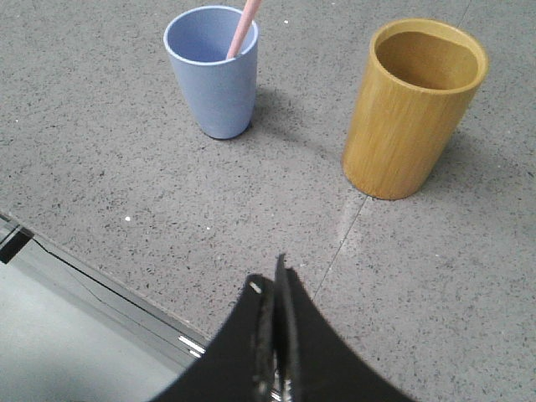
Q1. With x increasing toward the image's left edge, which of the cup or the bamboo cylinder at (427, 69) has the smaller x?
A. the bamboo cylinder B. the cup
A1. A.

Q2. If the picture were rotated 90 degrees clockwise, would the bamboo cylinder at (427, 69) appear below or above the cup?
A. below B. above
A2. A.

